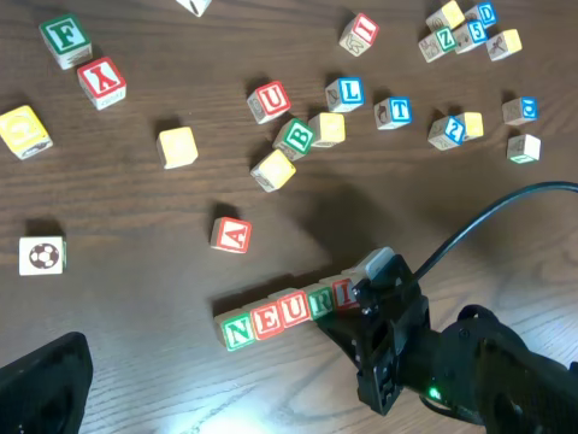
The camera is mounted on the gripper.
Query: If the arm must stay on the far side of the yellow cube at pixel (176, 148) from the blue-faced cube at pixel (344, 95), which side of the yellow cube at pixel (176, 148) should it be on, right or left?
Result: Left.
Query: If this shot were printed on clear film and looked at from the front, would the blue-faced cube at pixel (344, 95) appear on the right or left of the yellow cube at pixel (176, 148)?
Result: Right.
